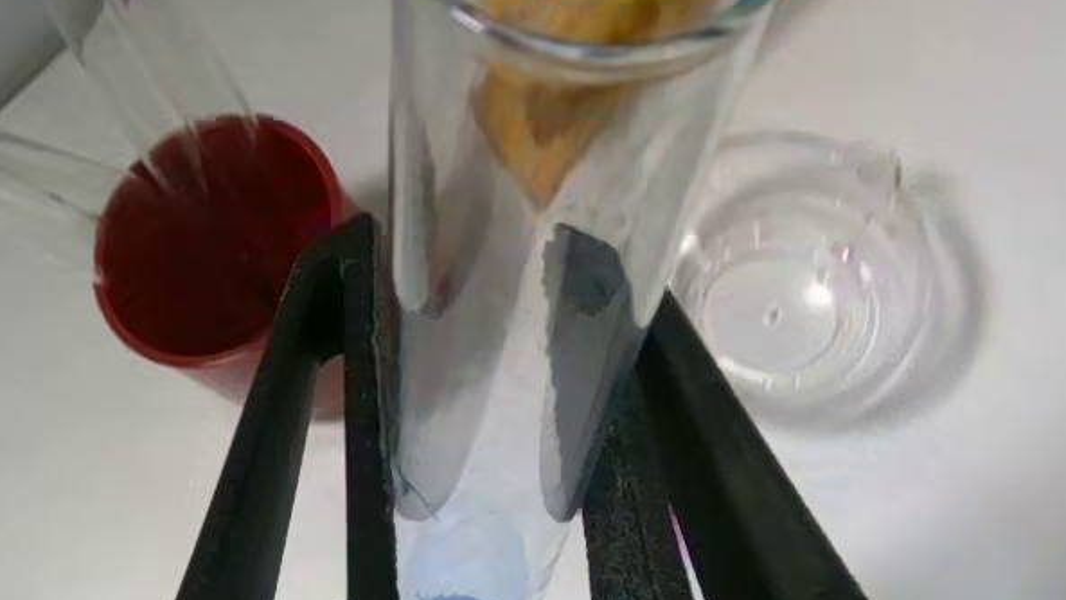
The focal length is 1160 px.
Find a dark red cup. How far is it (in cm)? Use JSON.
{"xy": [209, 223], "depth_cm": 37.6}
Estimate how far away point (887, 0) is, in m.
0.398
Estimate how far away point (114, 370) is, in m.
0.454
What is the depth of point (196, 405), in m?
0.437
